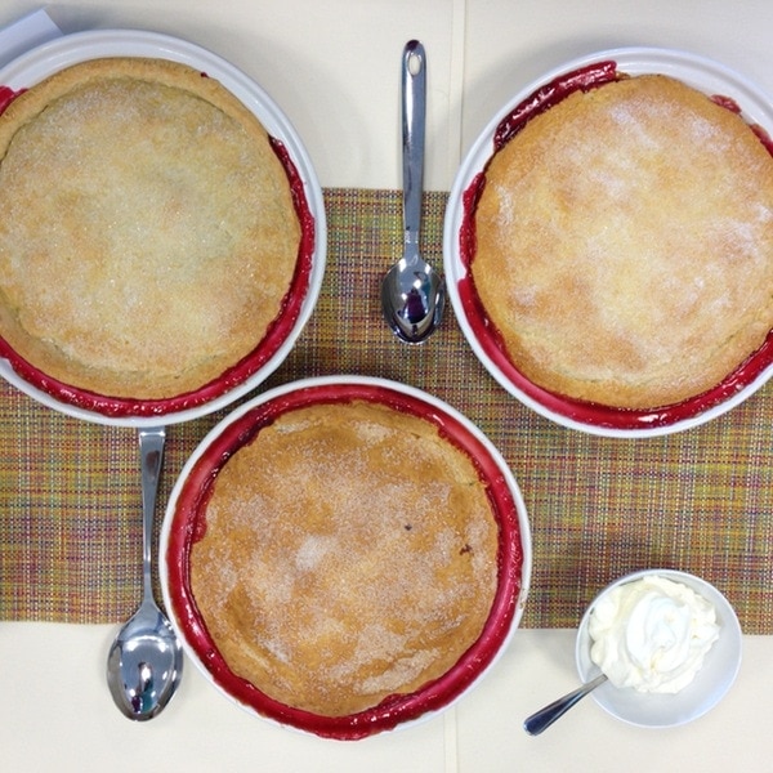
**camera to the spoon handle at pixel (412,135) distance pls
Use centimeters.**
101.6 centimeters

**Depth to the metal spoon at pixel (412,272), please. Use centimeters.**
102.5 centimeters

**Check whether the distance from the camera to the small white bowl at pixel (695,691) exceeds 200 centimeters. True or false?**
false

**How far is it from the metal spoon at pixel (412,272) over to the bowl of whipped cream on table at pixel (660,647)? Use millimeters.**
339 millimeters

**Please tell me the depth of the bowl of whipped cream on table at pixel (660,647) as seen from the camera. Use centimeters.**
101.1 centimeters

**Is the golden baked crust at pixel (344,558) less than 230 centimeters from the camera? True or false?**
true

